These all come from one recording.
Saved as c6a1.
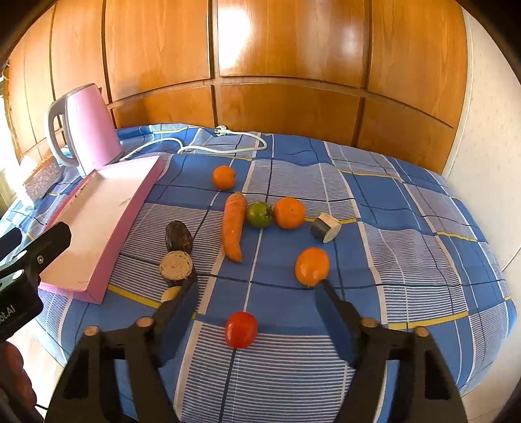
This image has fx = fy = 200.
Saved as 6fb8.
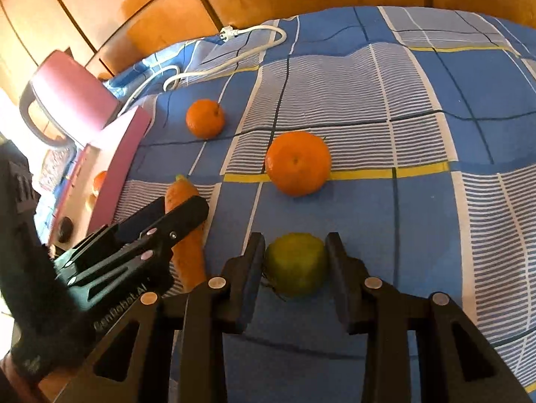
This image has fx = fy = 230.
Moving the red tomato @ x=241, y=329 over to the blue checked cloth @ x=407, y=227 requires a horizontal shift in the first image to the right.
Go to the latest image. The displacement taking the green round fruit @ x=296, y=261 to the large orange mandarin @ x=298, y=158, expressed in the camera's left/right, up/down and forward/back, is 0.1 inches to the right, 1.9 inches up and 1.1 inches forward.
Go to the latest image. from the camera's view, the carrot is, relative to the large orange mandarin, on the left.
